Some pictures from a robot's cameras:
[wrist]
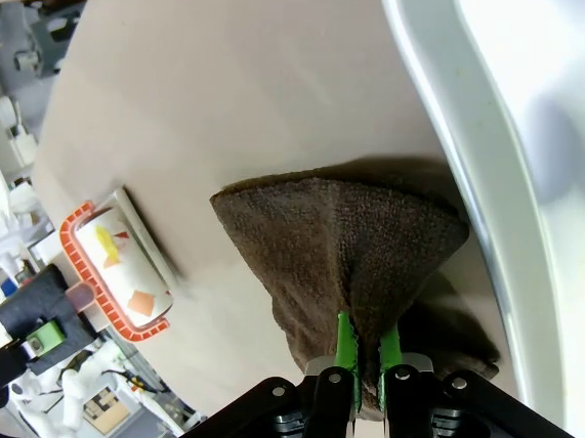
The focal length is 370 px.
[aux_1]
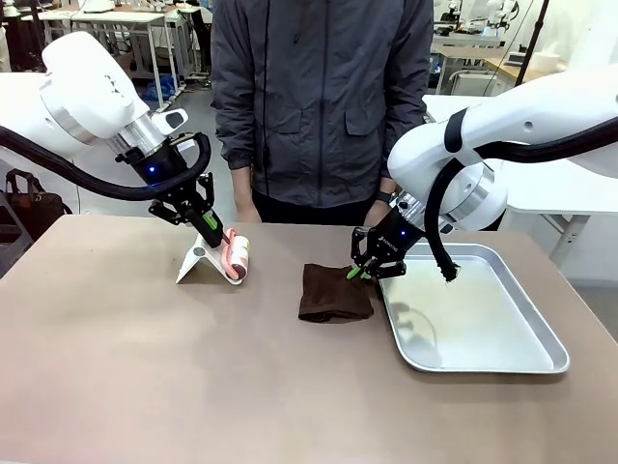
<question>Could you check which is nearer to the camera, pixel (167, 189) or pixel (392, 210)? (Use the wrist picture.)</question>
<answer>Pixel (392, 210)</answer>
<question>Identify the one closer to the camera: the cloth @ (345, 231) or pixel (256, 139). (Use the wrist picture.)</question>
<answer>The cloth @ (345, 231)</answer>
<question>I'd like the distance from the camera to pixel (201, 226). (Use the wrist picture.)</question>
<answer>0.263 m</answer>
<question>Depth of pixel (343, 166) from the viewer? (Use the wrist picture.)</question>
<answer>0.160 m</answer>
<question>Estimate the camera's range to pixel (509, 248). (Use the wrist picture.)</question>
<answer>0.110 m</answer>
